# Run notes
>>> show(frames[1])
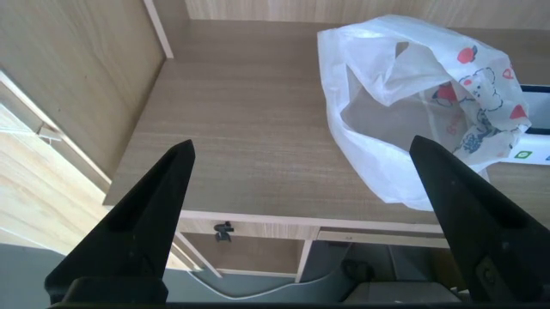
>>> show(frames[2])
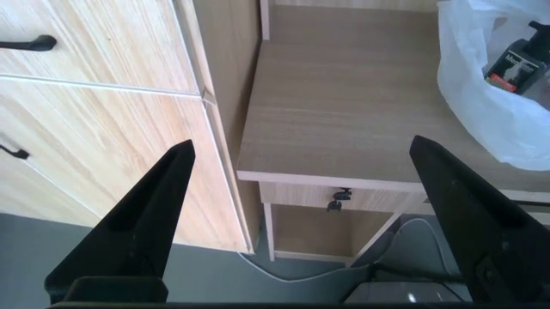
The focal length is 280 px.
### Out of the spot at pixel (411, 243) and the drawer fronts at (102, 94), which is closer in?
drawer fronts at (102, 94)

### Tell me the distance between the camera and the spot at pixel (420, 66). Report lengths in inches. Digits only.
21.4

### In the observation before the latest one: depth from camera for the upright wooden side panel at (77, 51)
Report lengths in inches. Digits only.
13.7

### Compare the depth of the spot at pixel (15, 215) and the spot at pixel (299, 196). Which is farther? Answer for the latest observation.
spot at pixel (15, 215)

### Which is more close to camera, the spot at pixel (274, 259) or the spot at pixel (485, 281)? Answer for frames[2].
spot at pixel (485, 281)

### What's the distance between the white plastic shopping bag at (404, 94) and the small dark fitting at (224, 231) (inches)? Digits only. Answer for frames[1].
14.2

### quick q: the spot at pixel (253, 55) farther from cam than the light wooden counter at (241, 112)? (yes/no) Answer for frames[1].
Yes

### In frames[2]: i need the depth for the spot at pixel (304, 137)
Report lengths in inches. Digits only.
17.5

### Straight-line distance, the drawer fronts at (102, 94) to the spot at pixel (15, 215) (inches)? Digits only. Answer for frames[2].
47.2

